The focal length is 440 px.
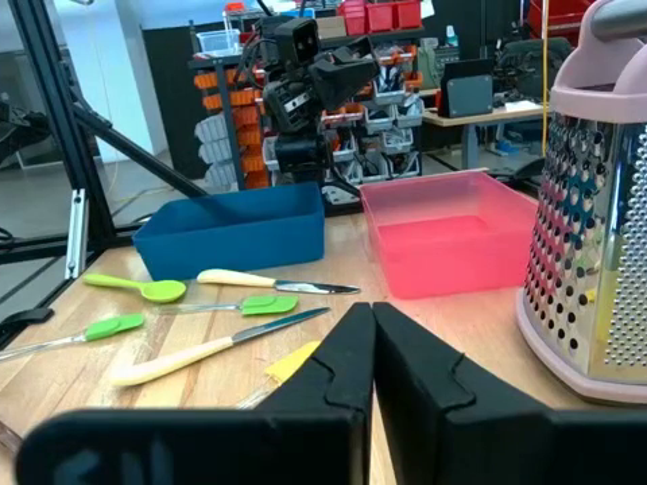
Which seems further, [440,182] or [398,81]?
[398,81]

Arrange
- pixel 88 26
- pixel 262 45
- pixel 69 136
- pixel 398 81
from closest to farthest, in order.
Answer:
pixel 262 45 → pixel 69 136 → pixel 398 81 → pixel 88 26

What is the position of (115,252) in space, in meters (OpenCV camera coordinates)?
(-0.337, 0.017, 0.715)

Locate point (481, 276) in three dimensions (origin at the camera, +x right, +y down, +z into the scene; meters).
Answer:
(0.162, 0.035, 0.448)

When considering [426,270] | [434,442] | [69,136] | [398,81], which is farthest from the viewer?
[398,81]

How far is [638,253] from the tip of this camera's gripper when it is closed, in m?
0.219

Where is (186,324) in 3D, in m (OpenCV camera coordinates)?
(-0.148, 0.088, 0.477)

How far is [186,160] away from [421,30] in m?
2.334

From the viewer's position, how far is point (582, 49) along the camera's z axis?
0.298 meters

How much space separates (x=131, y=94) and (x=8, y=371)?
394.6cm

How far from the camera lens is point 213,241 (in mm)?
561

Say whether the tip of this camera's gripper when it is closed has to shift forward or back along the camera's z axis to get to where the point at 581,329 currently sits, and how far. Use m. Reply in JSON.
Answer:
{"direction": "forward", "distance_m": 0.173}

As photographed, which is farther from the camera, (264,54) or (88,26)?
(88,26)

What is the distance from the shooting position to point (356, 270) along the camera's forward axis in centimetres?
54.7

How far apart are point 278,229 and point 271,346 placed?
7.27 inches

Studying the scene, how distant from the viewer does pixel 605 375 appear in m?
0.276

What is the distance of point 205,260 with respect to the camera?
1.876ft

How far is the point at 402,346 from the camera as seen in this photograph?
0.261ft

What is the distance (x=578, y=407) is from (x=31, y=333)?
1.789 feet

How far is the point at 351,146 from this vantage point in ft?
7.191

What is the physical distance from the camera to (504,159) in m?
3.096

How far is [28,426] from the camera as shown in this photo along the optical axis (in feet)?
1.158

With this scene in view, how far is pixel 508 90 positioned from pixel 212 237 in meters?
2.247

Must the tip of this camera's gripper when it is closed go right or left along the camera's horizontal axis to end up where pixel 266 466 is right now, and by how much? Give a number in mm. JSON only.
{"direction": "left", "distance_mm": 17}

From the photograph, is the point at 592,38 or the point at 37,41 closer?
the point at 592,38

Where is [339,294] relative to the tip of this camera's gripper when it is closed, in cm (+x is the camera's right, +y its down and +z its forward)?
(0.6, 3.9, 38.8)

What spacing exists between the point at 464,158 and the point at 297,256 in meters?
2.162
